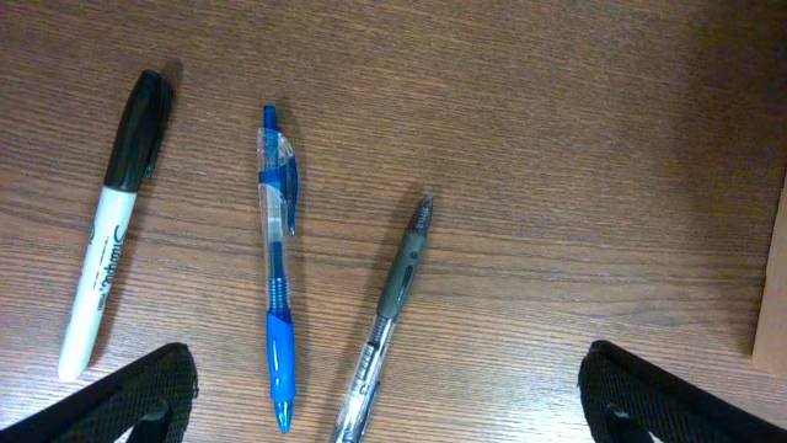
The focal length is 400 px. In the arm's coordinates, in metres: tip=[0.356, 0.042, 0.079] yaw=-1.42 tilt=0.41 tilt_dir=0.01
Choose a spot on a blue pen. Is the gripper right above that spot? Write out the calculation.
Blue pen: pixel (277, 266)
Where the gripper would land: (382, 289)
Offset right in the image: about -0.045 m
Offset up in the image: about 0.011 m
Image right, in the arm's axes = (cos(yaw), sin(yaw)) = (cos(-1.42), sin(-1.42)) = (0.150, -0.989)
Image up, in the arm's axes = (-sin(yaw), cos(yaw)) = (0.989, 0.150)
Move = offset right * image right + offset up * image up = -0.045 * (0.150, -0.989) + 0.011 * (0.989, 0.150) = (0.004, 0.046) m
New position = tip + move = (0.356, 0.042) + (0.004, 0.046) = (0.360, 0.088) m
Distance to move = sqrt(0.004^2 + 0.046^2) = 0.046 m
Lined up (within 0.02 m)? 0.046 >= 0.02, so no
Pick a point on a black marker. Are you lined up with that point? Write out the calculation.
Black marker: pixel (117, 222)
Where the gripper would land: (382, 289)
Offset right in the image: about -0.109 m
Offset up in the image: about 0.030 m
Image right, in the arm's axes = (cos(yaw), sin(yaw)) = (cos(-1.42), sin(-1.42)) = (0.150, -0.989)
Image up, in the arm's axes = (-sin(yaw), cos(yaw)) = (0.989, 0.150)
Move = offset right * image right + offset up * image up = -0.109 * (0.150, -0.989) + 0.030 * (0.989, 0.150) = (0.013, 0.112) m
New position = tip + move = (0.356, 0.042) + (0.013, 0.112) = (0.369, 0.154) m
Distance to move = sqrt(0.013^2 + 0.112^2) = 0.113 m
Lined up (within 0.02 m)? 0.113 >= 0.02, so no
